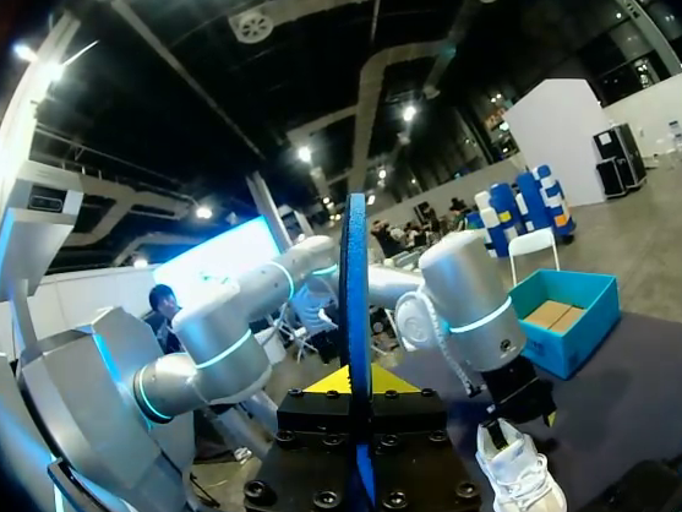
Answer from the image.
> Give me the range from the camera to the point at column 557, row 113. Answer in m.
3.18 m
> Depth to the point at column 547, row 205, please. Answer in m.
2.78 m
> Could you check if the point at column 298, row 143 is closer to the camera than 3 m? Return a boolean.
False
